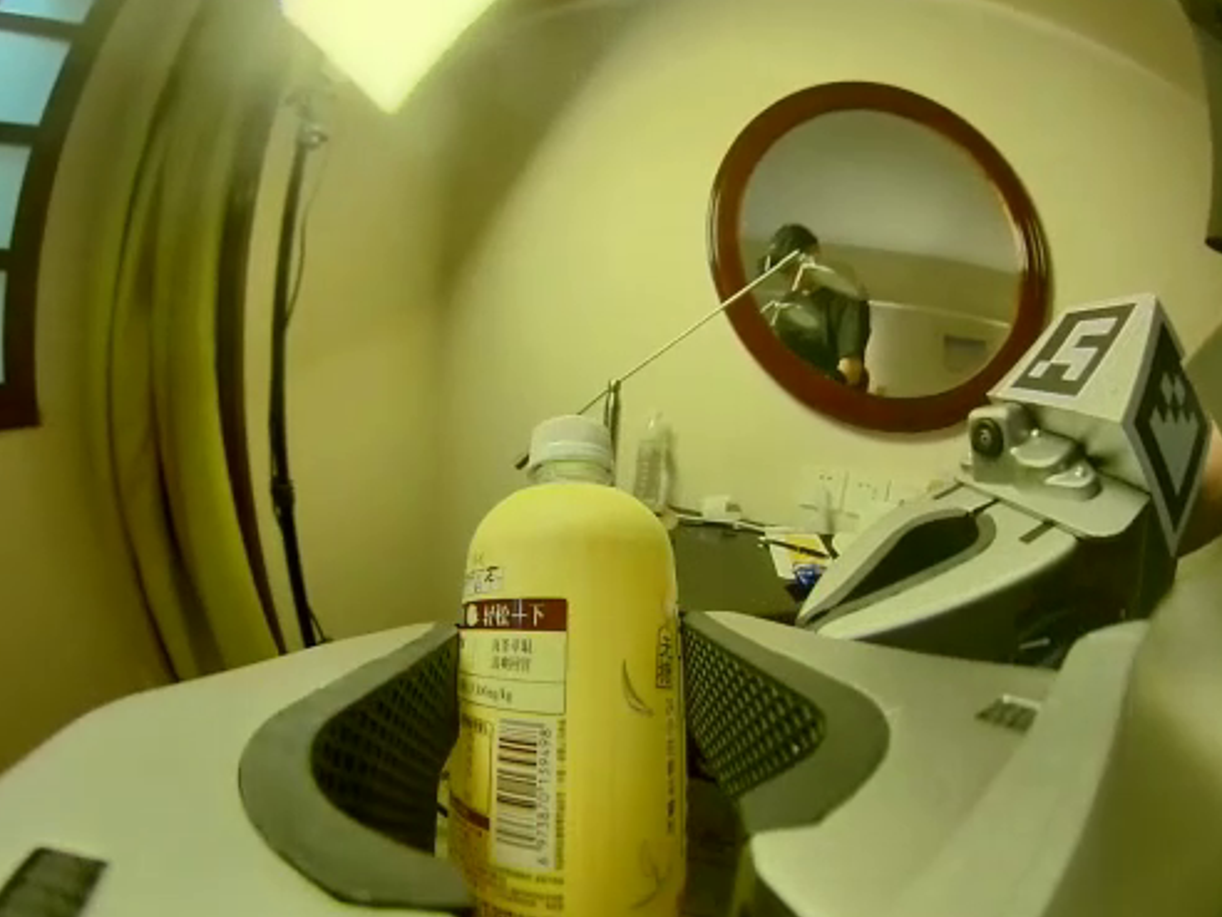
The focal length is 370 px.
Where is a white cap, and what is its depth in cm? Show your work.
Position in the image: (567, 438)
Edges: (532, 441), (609, 444)
Apparent size = sqrt((609 - 532)^2 + (444 - 441)^2) = 77 px
Real size: about 2.2 cm
Distance = focal length * real size / apparent size = 370 * 2.2 / 77 = 10.6 cm
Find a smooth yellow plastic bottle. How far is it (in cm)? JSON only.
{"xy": [567, 764], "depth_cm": 6.5}
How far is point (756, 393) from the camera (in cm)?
75.1
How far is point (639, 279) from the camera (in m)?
0.830
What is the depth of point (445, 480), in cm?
113.8
